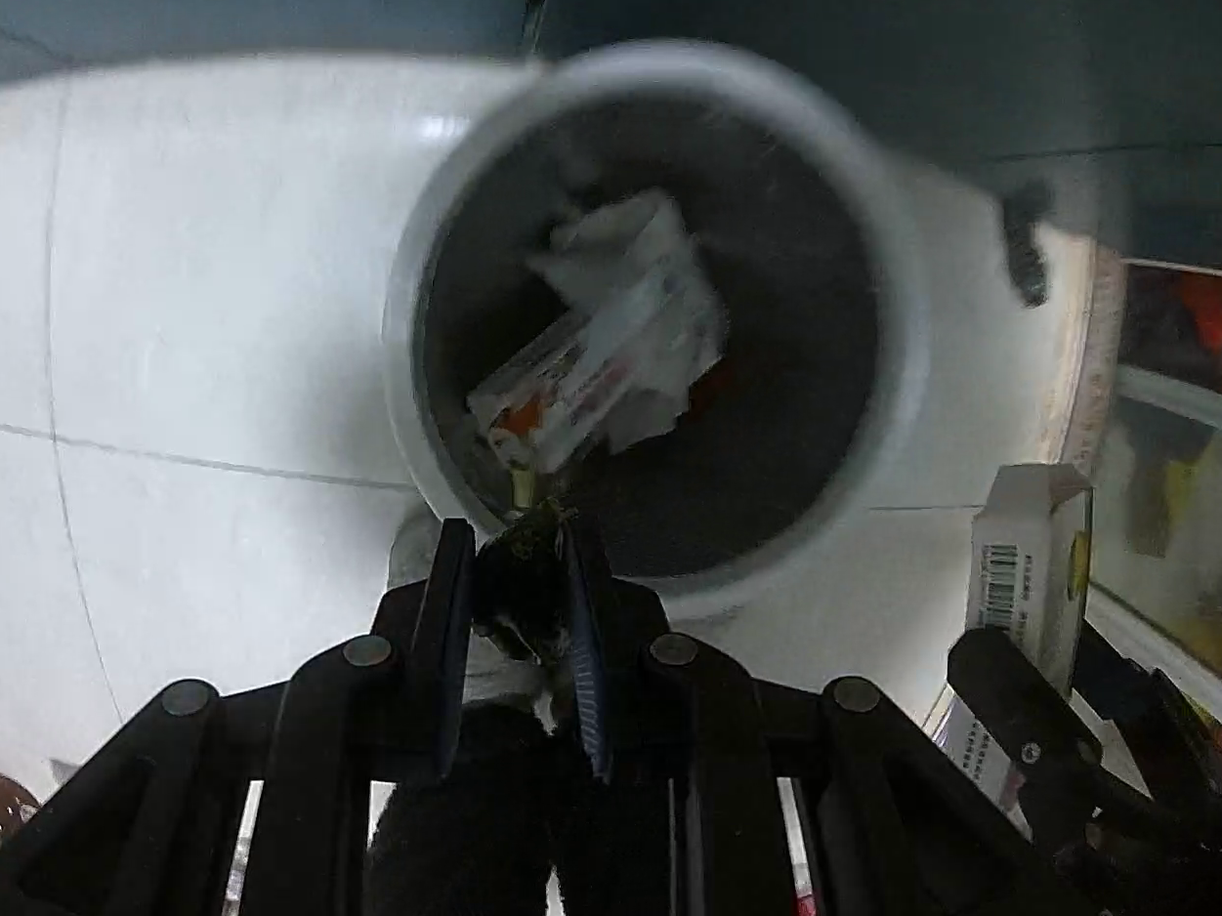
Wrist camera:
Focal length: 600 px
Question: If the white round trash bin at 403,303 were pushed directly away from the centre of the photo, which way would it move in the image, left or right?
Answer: Left.

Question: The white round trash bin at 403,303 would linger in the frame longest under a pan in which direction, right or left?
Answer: Left.

